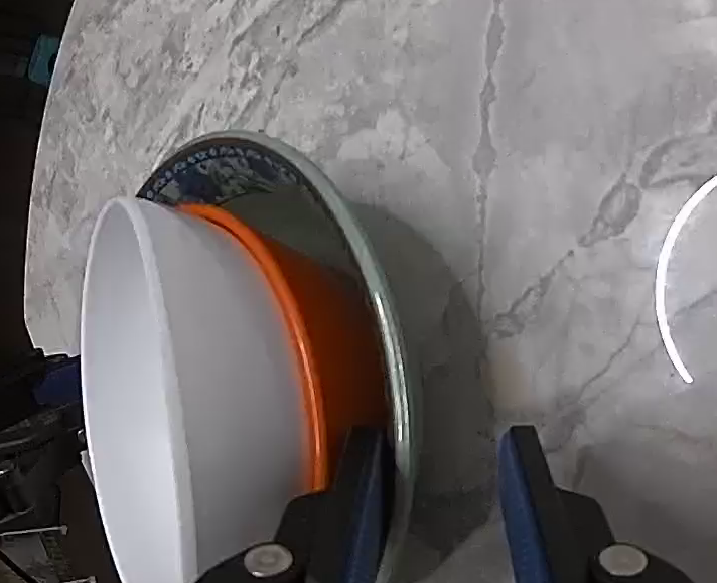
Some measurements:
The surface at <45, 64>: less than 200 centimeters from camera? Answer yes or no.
No

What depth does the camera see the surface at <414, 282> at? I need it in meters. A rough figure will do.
Around 0.18 meters.

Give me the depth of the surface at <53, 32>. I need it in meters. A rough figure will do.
Roughly 2.56 meters.

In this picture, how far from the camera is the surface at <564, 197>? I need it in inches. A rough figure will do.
Roughly 6 inches.

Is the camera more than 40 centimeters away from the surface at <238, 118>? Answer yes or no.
No

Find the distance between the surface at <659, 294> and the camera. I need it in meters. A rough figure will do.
About 0.13 meters.

